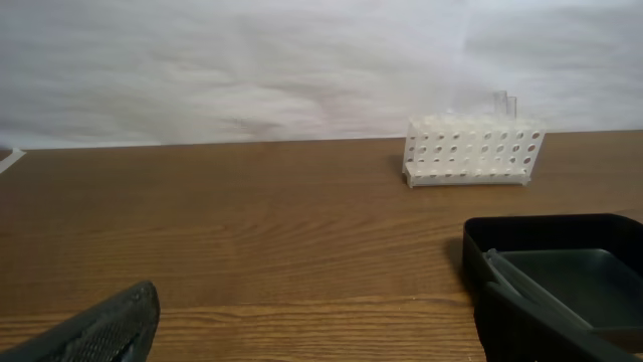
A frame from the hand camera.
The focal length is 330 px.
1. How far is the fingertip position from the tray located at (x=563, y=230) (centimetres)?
Approx. 37.1 cm.
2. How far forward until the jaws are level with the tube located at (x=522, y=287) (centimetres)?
Approx. 17.7 cm.
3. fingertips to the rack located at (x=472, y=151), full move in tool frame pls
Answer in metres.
0.199 m right, 0.092 m down and 0.372 m forward.
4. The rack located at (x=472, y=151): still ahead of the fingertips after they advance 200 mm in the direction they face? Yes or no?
Yes.
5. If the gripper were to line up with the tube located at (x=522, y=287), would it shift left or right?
Right.
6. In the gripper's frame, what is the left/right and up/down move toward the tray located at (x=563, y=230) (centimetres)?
25.5 cm right and 13.0 cm down.
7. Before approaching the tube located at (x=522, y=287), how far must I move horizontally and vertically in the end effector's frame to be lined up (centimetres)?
19.1 cm right and 15.7 cm down.
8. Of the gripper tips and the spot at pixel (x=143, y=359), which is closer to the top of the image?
The gripper tips.
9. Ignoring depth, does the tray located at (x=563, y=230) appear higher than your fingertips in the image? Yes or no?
Yes.
